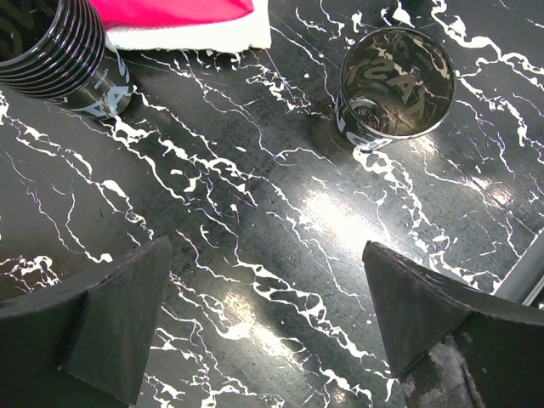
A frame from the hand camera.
Now find how far the point at (113, 371) is from the point at (293, 23). Report lengths in millimetres. A rough figure will do. Digits only. 355
Check: the point at (178, 375) nearer than 530 mm to camera? Return a boolean. True
camera to the point at (113, 371) distance pls
Report lengths in millimetres. A rough figure will do. Digits only. 95
quick q: the point at (424, 18) under 800 mm from the cam? Return a boolean. True
Give me the depth of the point at (118, 121). Report lengths in millimetres. A rough figure will do. Digits only. 337
i need the depth for the point at (508, 275)
Report lengths in millimetres. A rough figure will do. Digits only. 335
Find the depth of the point at (383, 23). Report lengths in millimetres. A rough figure will do. Digits only. 349
How far from the camera would you say the point at (293, 23) is? Report lengths in millimetres. A rough figure will do. Digits only. 347
